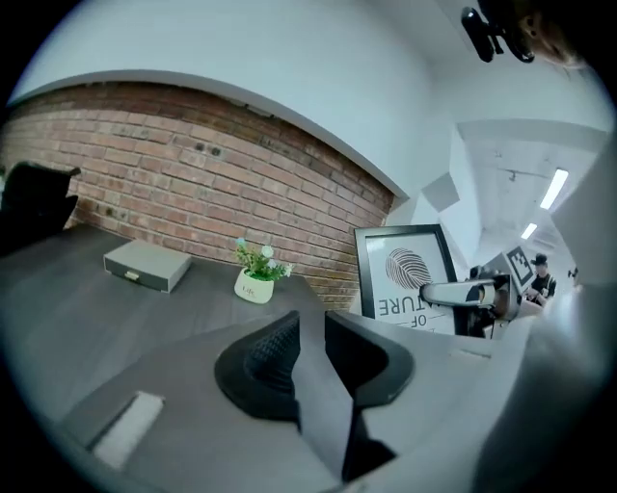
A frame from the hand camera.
**Can you tell me whether the spot at pixel (310, 344) or the spot at pixel (384, 221) is closer to the camera?**
spot at pixel (310, 344)

**Say how far the spot at pixel (216, 295) is from the spot at pixel (325, 230). Give it in mm. Just the number.**
573

**Work out whether the spot at pixel (223, 163) or the spot at pixel (325, 230) is the more distant one.**
spot at pixel (325, 230)

**Tell me how far into the scene the spot at pixel (216, 295) sits, measured from the camera. Give it in mm. Just the number.**
375

**Can you estimate how far the spot at pixel (223, 163) is from the spot at pixel (223, 298)? Give it in mm. Just the number.**
499

**Does the spot at pixel (252, 116) lie beyond 200 mm of the camera?**
yep

